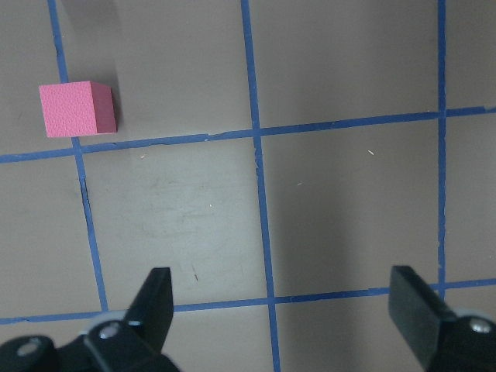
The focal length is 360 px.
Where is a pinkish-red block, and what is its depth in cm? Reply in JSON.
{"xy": [78, 108], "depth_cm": 41.2}
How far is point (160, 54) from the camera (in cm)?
45.7
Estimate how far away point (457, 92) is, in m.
0.459
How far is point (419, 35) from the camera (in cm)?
44.8
